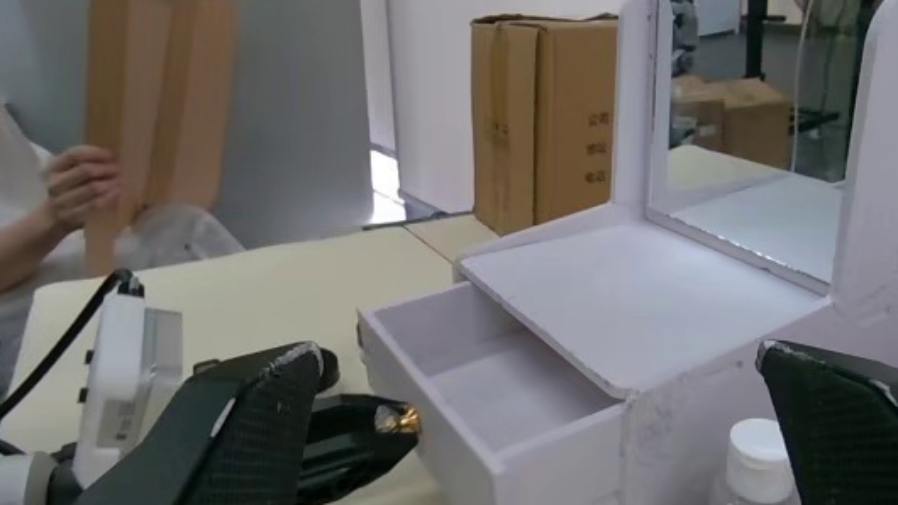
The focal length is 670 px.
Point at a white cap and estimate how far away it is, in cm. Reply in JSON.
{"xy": [759, 471], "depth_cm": 22.4}
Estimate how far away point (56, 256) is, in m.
0.882
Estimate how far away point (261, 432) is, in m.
0.077
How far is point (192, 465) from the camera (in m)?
0.063
